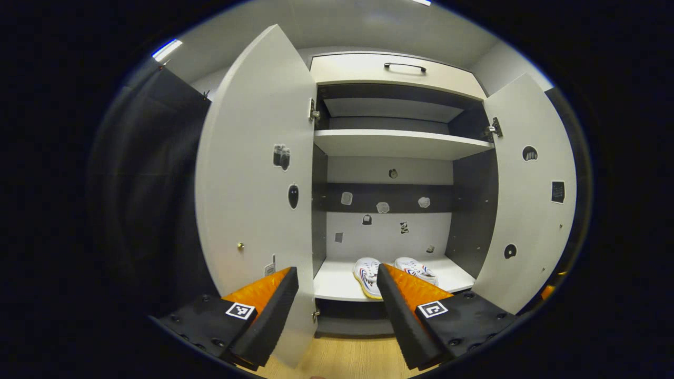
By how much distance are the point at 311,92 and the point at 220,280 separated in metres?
0.413

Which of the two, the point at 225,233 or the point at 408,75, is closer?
the point at 225,233

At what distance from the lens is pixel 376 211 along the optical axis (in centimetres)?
61.4

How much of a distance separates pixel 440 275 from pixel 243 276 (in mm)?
553

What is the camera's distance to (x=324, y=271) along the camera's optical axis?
508mm

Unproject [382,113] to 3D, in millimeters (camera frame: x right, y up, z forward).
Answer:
(177, 343, 568)

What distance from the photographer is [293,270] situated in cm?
13.1

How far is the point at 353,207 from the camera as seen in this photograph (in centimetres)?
62.7

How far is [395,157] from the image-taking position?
60.0cm

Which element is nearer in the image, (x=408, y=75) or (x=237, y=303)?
(x=237, y=303)

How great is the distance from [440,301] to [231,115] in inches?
8.67

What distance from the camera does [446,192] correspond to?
1.879 ft

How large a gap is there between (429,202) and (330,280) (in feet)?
1.580

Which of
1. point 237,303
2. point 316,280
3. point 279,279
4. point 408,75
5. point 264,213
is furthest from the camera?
point 316,280

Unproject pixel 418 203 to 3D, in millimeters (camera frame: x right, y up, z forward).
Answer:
(314, -51, 591)

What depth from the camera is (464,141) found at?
32.7 centimetres

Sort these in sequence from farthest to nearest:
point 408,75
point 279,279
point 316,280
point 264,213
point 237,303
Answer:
point 316,280 > point 408,75 > point 264,213 > point 279,279 > point 237,303

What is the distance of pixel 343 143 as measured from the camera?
46.3 cm

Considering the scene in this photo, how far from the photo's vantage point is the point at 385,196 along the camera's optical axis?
610mm

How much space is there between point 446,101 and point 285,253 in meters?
0.603

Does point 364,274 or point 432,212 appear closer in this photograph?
point 364,274

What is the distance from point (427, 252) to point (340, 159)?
56.1 cm

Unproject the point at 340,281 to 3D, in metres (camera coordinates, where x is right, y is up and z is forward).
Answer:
(0.012, -0.308, 0.441)
